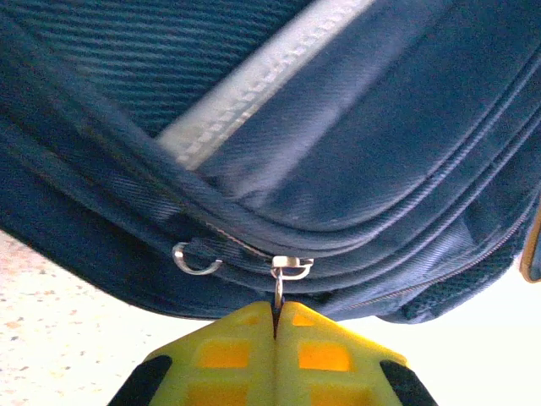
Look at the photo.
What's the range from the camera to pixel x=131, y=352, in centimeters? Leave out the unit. 16.7
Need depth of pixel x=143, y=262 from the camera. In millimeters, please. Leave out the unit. 112
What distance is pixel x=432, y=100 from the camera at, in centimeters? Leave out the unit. 11.1
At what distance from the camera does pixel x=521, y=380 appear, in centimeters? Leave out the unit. 25.7
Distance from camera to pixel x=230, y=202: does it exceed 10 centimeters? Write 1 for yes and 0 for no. 0
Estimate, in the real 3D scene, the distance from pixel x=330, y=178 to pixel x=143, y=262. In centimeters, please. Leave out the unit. 6.9
